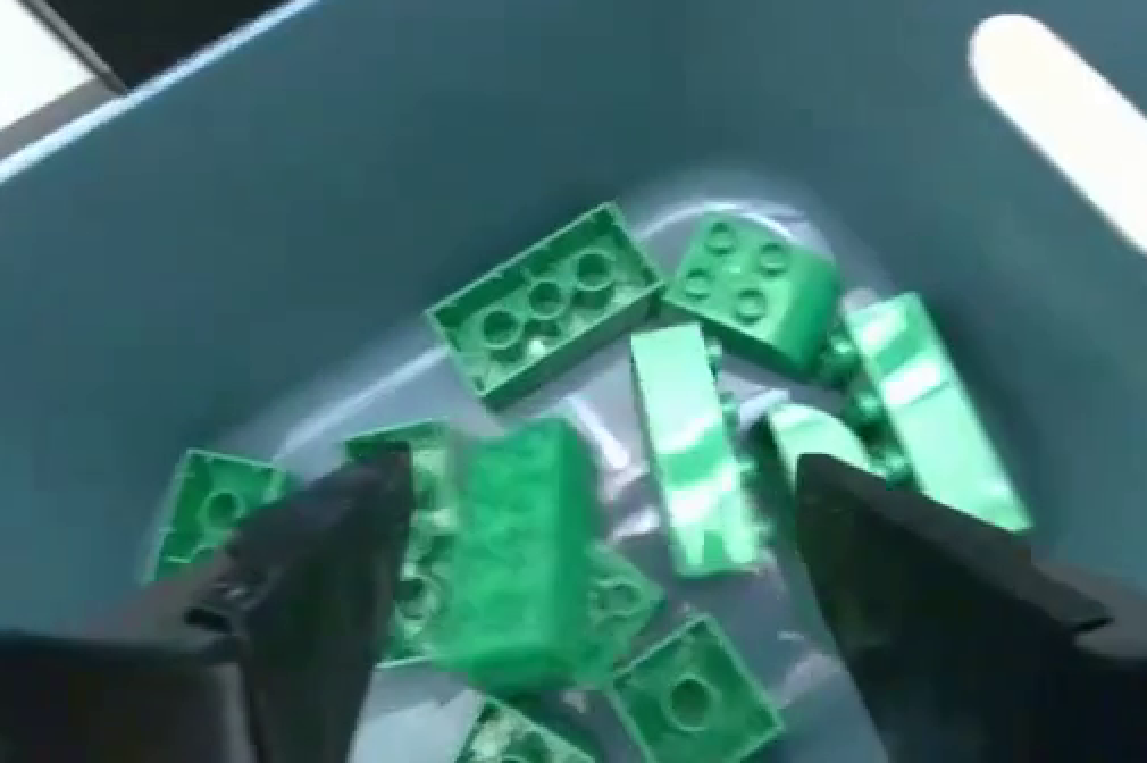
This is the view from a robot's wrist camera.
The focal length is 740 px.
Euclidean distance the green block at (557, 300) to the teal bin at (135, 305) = 11.2 cm.
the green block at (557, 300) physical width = 3.6 cm.
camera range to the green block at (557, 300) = 22.1 cm.
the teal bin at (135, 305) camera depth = 17.9 cm.
